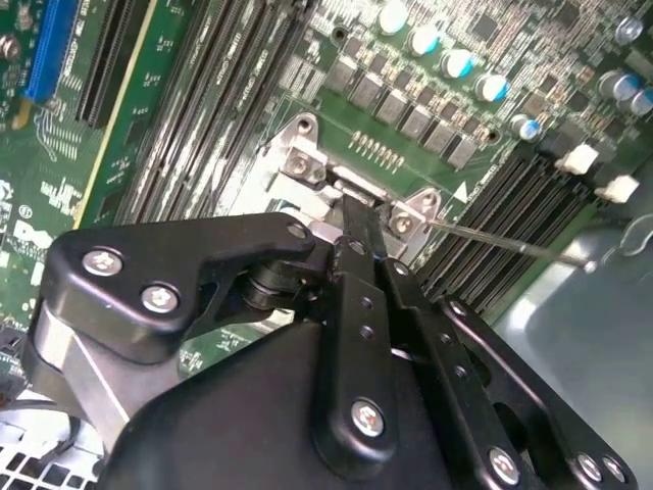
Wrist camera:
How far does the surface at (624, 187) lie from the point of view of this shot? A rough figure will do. Close to 14 cm.
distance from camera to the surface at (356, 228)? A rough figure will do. I'd estimate 14 cm.
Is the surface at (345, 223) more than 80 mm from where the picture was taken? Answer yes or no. Yes
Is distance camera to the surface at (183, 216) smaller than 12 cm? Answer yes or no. No
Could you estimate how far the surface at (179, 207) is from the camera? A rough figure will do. Around 16 cm.
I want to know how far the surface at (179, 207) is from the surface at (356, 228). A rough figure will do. Roughly 7 cm.
